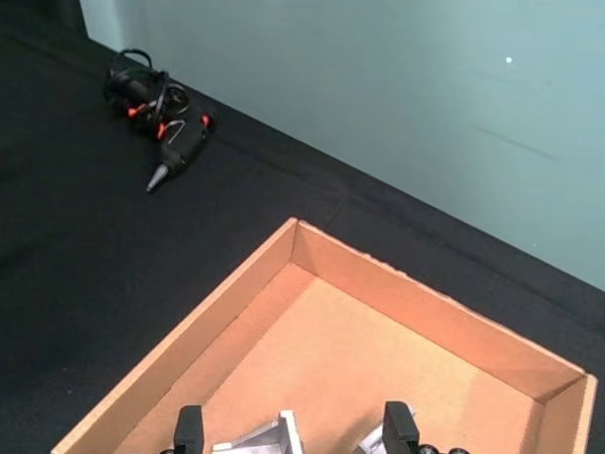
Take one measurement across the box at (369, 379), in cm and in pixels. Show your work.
Real span ≈ 24.7 cm
Endpoints: (131, 371), (595, 387)
Apparent span = √((595 − 131)² + (387 − 371)²) = 464 px
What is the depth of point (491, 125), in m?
0.579
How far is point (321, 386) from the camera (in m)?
0.267
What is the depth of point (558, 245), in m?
0.614
